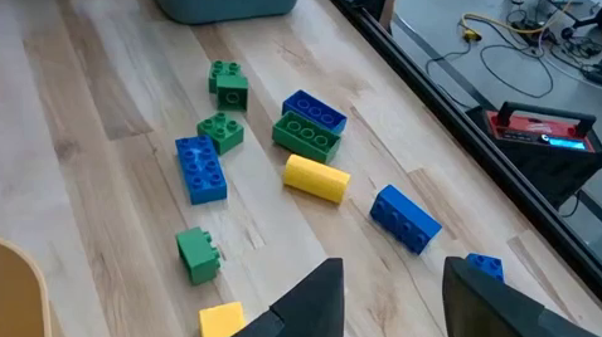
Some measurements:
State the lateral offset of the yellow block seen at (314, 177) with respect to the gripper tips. Left by 0.046 m
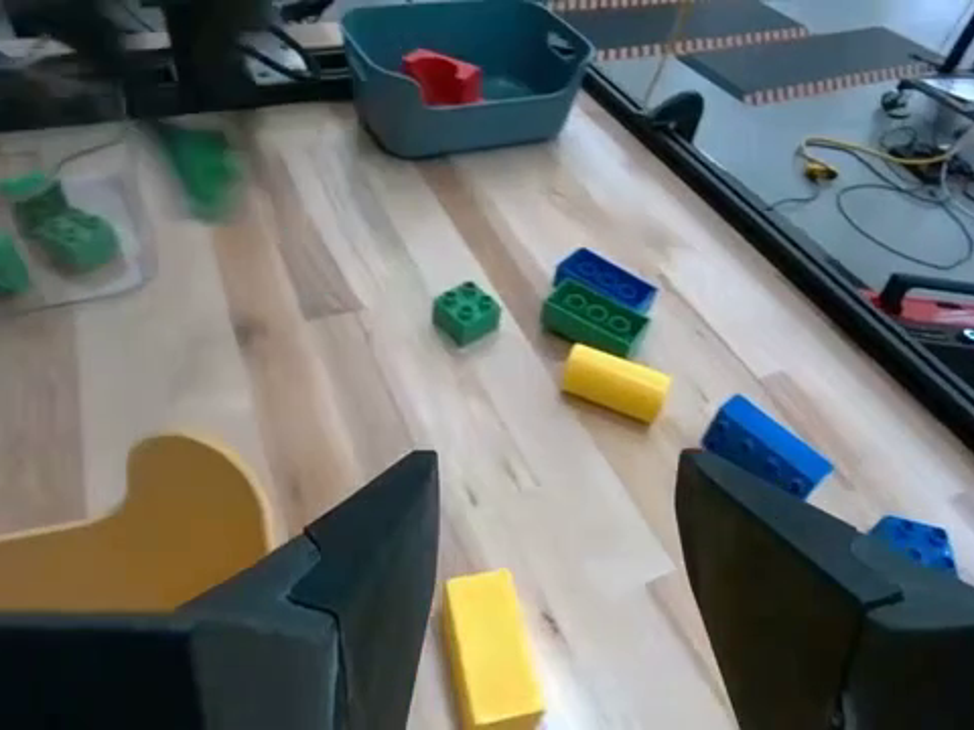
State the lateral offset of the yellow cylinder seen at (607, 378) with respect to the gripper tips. Right by 0.058 m
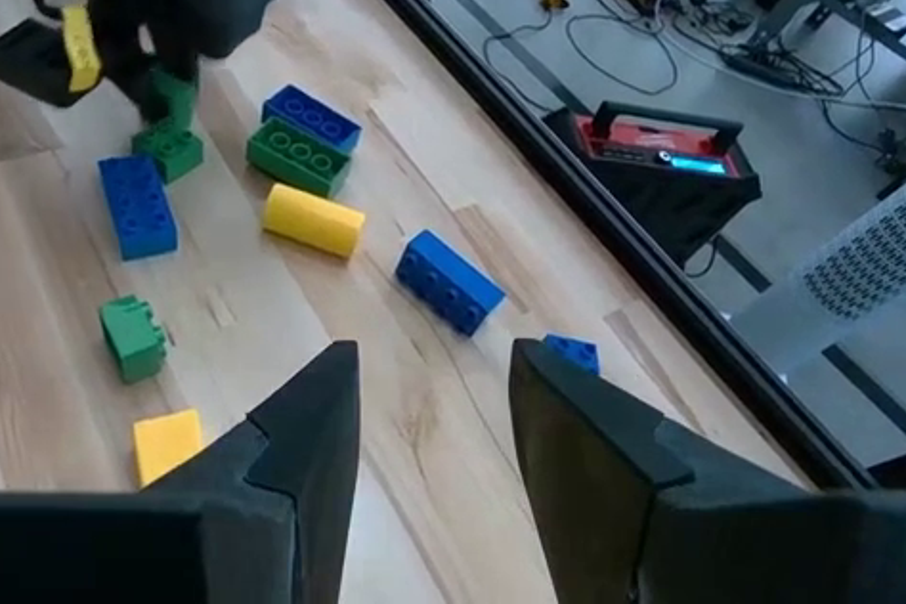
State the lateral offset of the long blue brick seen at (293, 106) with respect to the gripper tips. Left by 0.067 m
